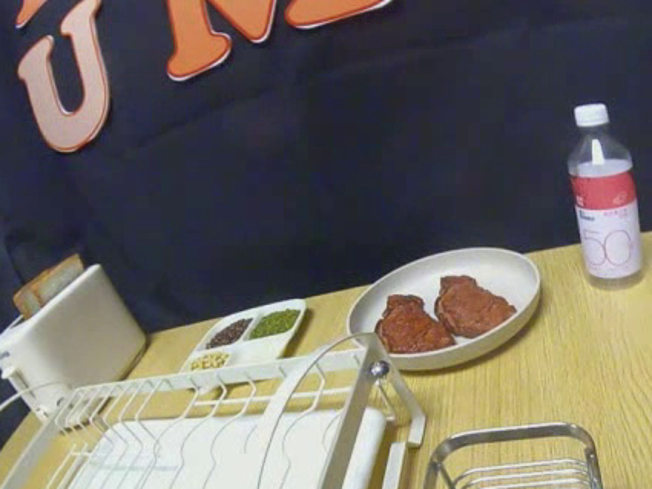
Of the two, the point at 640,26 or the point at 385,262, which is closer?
the point at 640,26

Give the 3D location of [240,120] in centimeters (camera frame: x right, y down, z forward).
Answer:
(-13.1, -19.7, 68.5)

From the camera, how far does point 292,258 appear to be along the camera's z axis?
744 mm

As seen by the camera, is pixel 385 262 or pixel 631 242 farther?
pixel 385 262

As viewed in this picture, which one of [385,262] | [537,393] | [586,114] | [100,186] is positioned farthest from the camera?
[100,186]

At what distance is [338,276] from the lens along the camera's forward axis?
2.373 feet

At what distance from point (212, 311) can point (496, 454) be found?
25.94 inches

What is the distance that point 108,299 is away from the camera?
0.679 meters

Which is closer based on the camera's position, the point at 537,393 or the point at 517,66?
the point at 537,393

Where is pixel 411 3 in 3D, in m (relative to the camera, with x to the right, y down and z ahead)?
(0.070, -0.331, 0.536)

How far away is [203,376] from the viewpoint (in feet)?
1.324

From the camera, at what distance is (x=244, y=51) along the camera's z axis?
63.9 centimetres

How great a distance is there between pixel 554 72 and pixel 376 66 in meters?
0.210

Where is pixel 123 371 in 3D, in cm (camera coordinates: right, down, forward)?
(-30.0, 18.1, 65.4)

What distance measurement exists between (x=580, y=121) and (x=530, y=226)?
229mm

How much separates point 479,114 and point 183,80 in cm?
43.0

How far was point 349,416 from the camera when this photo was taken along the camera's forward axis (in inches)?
10.69

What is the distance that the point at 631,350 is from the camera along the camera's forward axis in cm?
31.8

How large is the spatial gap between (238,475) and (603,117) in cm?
44.7

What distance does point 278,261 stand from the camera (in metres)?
0.755

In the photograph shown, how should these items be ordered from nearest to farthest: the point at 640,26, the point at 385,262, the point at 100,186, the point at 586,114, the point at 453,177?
the point at 586,114 → the point at 640,26 → the point at 453,177 → the point at 385,262 → the point at 100,186

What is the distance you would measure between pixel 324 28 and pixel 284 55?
2.61 inches

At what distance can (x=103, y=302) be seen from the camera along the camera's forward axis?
671 millimetres
